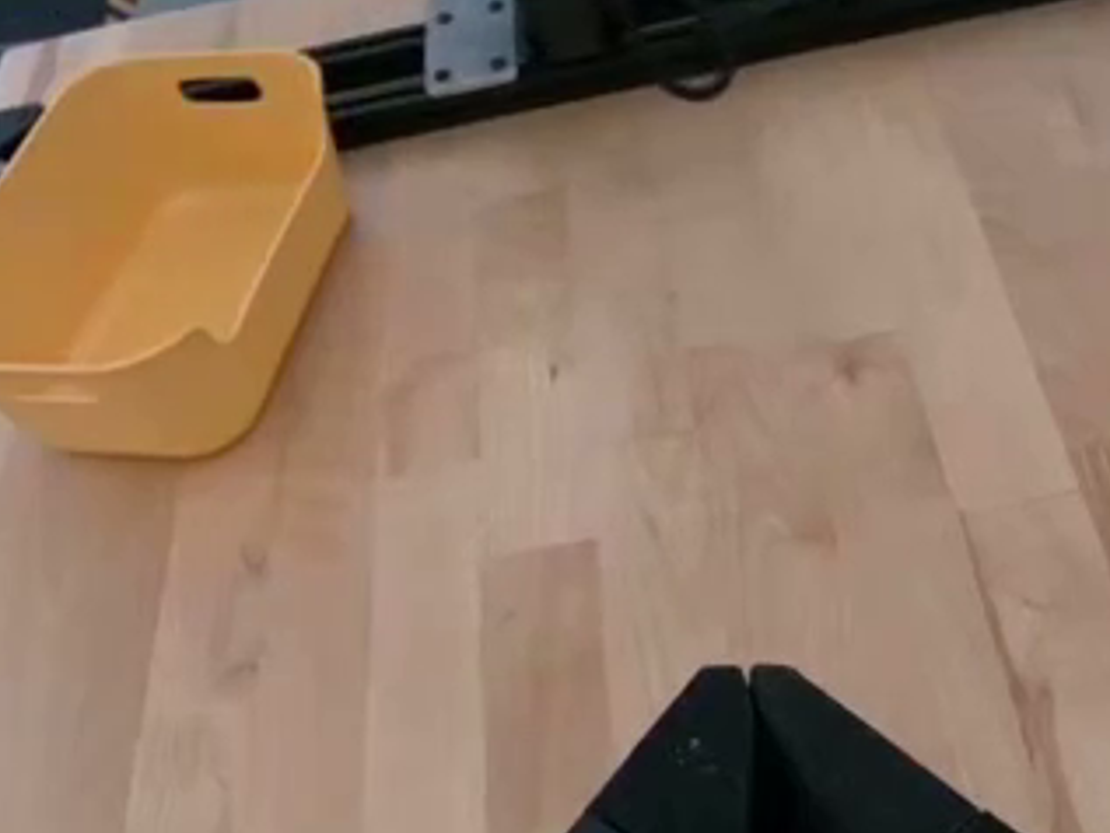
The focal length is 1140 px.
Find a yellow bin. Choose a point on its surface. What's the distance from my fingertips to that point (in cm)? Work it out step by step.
Where the fingertips would meet: at (744, 736), depth ≈ 11.0 cm
Yellow bin: at (120, 285), depth ≈ 58.5 cm
Forward = object depth − fingertip depth = 58.5 − 11.0 = 47.5 cm
Right of the fingertips ≈ -27.9 cm
Down from the fingertips ≈ -15.0 cm
Total distance = √(forward² + right² + down²) = √(47.5² + (-27.9)² + (-15.0)²) = 57.1 cm
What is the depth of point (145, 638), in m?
0.464
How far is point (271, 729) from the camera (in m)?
0.430
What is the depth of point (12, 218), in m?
0.527
